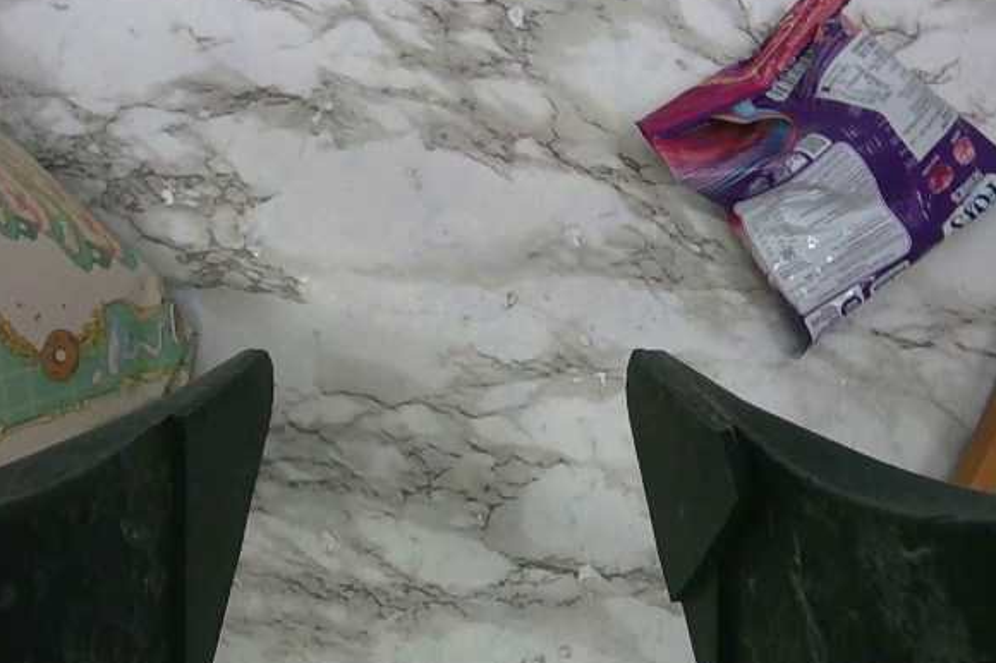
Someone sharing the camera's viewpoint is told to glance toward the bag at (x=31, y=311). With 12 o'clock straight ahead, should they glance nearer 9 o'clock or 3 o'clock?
9 o'clock
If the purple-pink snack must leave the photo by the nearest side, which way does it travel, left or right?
right
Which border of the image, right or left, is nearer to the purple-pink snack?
right
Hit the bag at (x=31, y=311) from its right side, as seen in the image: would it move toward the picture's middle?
no
